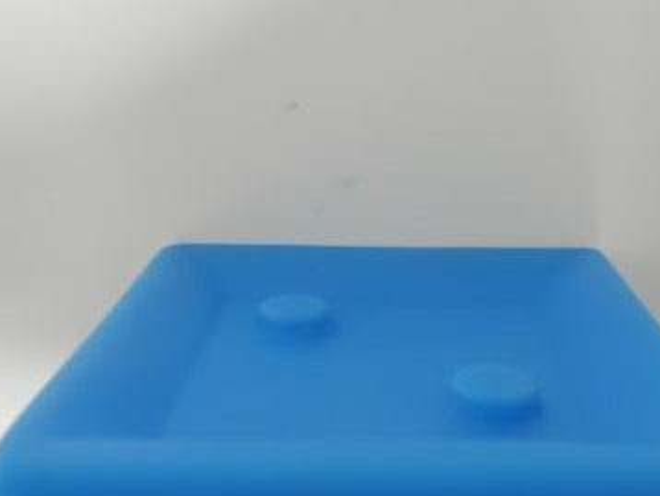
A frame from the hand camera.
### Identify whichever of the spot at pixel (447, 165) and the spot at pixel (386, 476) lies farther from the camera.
The spot at pixel (447, 165).

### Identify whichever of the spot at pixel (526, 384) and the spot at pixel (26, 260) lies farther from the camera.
The spot at pixel (26, 260).

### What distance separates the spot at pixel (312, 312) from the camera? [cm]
~9.2 cm.

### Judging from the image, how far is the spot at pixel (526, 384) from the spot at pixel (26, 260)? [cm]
~6.7 cm.

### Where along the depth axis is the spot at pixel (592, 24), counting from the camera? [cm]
~10.3 cm.

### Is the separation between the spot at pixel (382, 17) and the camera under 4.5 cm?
No.

